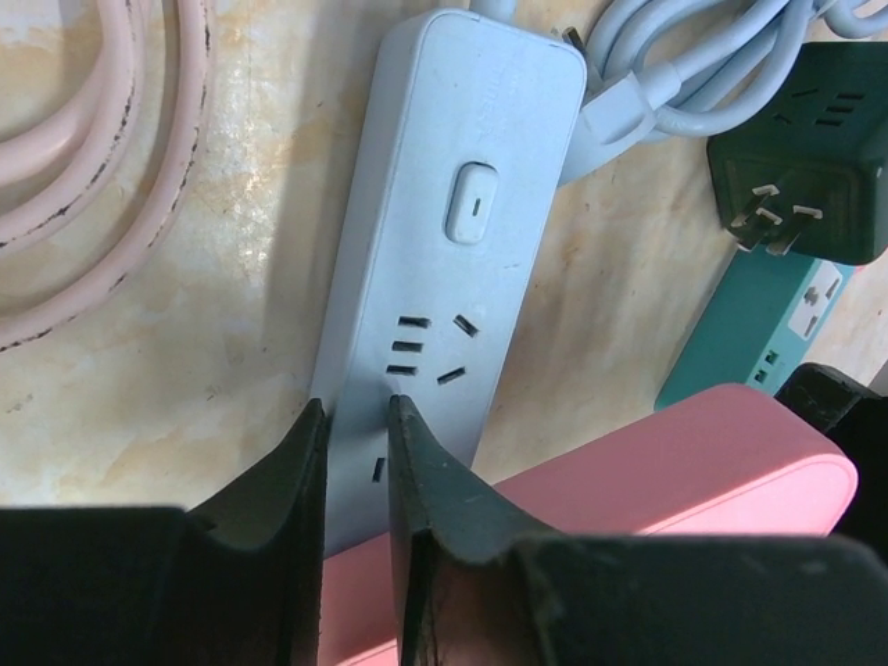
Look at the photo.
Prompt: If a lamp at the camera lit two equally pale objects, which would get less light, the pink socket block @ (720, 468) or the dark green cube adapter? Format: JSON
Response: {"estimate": "the dark green cube adapter"}

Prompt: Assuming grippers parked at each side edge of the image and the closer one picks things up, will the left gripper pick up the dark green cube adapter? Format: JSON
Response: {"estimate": "no"}

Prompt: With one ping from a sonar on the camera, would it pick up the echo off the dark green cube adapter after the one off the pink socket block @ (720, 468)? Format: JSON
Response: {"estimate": "yes"}

